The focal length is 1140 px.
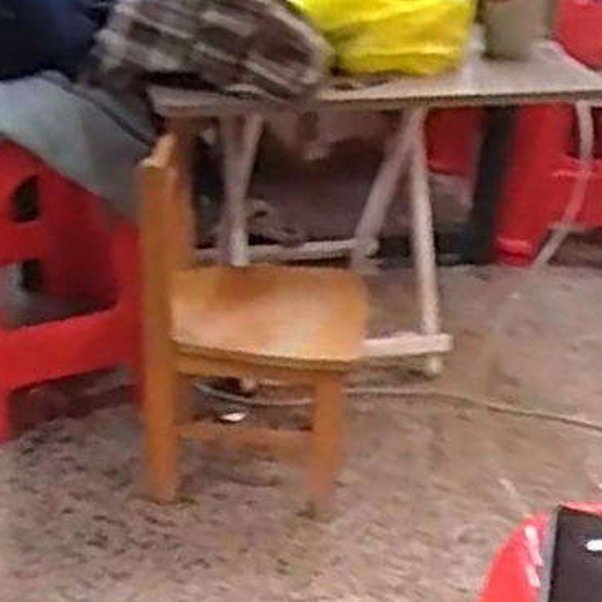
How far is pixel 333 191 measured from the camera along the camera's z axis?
7.276 feet

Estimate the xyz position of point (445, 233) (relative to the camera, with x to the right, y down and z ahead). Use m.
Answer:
(0.285, -0.132, 2.297)

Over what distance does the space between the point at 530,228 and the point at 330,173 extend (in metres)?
0.40

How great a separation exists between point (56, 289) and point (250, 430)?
0.53m

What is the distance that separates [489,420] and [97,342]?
2.031 ft

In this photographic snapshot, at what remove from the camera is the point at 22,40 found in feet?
4.80

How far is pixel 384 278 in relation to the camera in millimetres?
2250

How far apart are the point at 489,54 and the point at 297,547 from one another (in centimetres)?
77.8

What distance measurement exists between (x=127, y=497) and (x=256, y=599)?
0.26 metres

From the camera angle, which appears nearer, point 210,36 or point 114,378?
point 210,36

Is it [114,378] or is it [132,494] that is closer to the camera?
[132,494]

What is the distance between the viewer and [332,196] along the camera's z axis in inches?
87.19

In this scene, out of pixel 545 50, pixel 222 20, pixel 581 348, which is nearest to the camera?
pixel 222 20

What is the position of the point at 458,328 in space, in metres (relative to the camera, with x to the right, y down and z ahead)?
(0.284, 0.051, 2.085)

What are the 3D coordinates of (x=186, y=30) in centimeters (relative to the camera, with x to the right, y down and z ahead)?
(-14.7, -34.4, 148.0)

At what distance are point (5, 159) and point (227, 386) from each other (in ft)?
1.67

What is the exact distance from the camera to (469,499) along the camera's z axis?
1619mm

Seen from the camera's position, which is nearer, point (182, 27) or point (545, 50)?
point (182, 27)

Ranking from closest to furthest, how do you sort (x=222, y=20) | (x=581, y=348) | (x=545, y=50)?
(x=222, y=20), (x=545, y=50), (x=581, y=348)

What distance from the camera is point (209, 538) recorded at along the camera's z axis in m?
1.51

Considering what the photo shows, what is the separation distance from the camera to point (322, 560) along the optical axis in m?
1.50

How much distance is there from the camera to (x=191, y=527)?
152.5 cm

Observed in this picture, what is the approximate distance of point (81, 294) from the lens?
2090 mm
